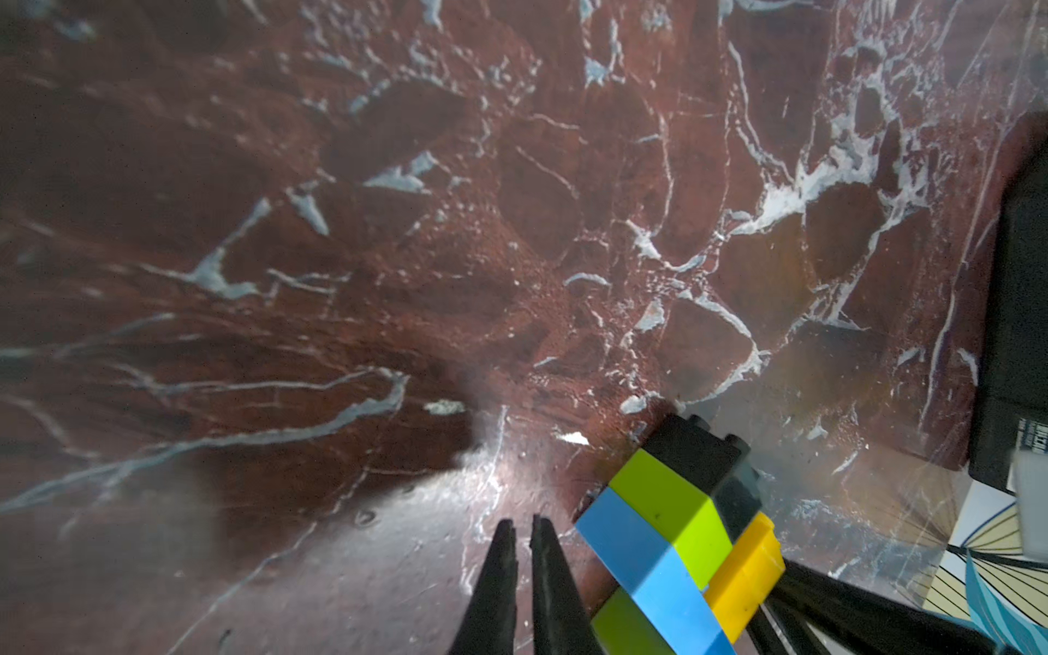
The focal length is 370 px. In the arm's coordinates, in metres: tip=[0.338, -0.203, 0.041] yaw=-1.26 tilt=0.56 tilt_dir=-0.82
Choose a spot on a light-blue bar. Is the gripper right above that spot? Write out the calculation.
Light-blue bar: pixel (642, 561)
Spot straight below the gripper: (485, 482)
Error right in the picture ≈ 0.042 m
Error up in the picture ≈ -0.026 m
Picture right, in the arm's axes = (cos(yaw), sin(yaw)) = (cos(-1.26), sin(-1.26)) = (0.306, -0.952)
Picture up, in the arm's axes = (-sin(yaw), cos(yaw)) = (0.952, 0.306)
Move = error right * picture right + error up * picture up = 0.042 * (0.306, -0.952) + (-0.026) * (0.952, 0.306) = (-0.012, -0.048) m
Goal = tip + move = (0.338, -0.203) + (-0.012, -0.048) = (0.326, -0.251) m
Distance to move = sqrt((-0.012)^2 + (-0.048)^2) = 0.049 m
Lined up (within 0.02 m)? 0.049 >= 0.02, so no
